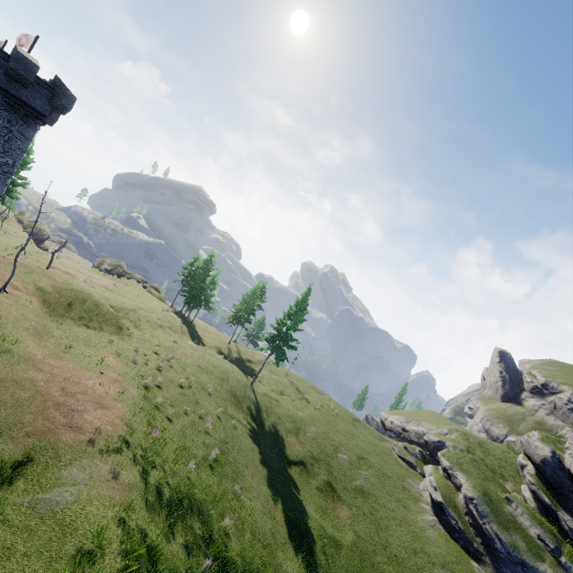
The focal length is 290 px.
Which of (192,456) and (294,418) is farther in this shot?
(294,418)

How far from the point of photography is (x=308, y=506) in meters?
24.4

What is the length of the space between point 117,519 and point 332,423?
3565 cm

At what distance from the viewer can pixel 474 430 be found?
55219mm

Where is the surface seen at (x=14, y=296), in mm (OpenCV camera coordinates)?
(-19962, 756, 21047)

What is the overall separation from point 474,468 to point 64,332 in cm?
4445

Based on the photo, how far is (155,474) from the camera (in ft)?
46.0

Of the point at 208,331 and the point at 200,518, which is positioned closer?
the point at 200,518

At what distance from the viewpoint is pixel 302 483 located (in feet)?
89.7

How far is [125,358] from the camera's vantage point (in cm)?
2386

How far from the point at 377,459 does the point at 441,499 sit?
8280 millimetres

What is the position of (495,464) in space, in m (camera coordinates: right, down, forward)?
(27.39, 23.28, 37.53)

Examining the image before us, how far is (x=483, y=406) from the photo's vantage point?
197 feet

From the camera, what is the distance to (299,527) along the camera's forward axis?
21188mm

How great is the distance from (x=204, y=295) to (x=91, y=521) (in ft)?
136

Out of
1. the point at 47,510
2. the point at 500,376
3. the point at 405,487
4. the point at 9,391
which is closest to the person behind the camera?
the point at 47,510

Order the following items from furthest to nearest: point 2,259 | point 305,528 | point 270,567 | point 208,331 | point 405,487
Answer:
1. point 208,331
2. point 405,487
3. point 2,259
4. point 305,528
5. point 270,567

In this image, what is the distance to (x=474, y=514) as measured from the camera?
28.4m

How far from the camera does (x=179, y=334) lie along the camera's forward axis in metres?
38.8

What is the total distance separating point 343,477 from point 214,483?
18.1 m

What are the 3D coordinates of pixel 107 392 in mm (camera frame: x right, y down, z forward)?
(-10696, 6353, 17156)

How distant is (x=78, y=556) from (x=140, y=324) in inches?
1149

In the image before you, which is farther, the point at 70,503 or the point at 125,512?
the point at 125,512
